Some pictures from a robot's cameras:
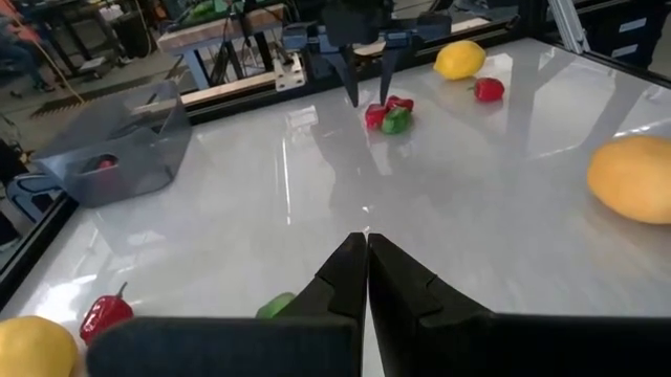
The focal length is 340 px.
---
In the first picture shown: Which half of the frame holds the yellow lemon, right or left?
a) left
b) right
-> b
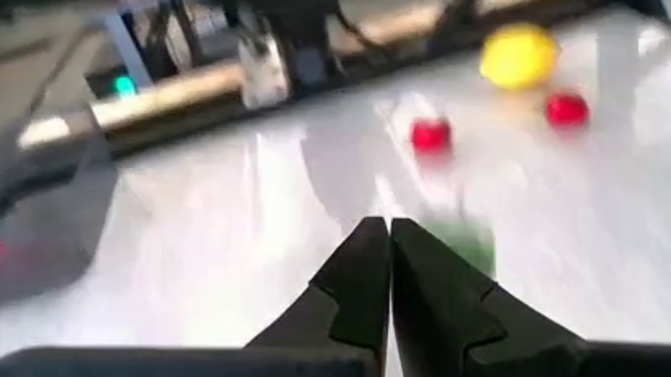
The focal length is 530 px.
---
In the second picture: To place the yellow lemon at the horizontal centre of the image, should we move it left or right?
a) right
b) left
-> b
